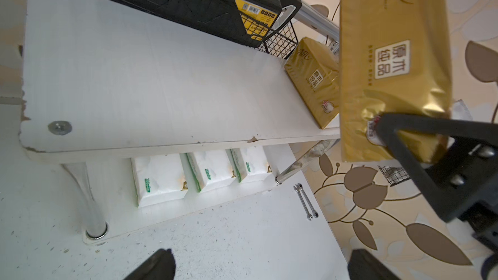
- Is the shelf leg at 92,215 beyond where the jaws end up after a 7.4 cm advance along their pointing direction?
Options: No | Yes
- Yes
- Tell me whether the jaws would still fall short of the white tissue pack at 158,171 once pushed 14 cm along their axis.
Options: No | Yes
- Yes
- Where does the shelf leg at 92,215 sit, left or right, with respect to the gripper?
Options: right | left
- left
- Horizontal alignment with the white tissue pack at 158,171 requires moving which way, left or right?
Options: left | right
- left
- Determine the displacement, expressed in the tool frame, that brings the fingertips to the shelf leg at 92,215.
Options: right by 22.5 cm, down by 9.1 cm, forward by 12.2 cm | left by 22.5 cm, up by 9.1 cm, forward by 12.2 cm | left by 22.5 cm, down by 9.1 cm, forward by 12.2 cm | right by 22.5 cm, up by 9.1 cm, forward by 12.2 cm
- left by 22.5 cm, down by 9.1 cm, forward by 12.2 cm
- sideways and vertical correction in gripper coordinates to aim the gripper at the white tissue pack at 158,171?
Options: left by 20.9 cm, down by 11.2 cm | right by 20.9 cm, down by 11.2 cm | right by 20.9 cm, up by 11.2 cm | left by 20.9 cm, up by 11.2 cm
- left by 20.9 cm, down by 11.2 cm
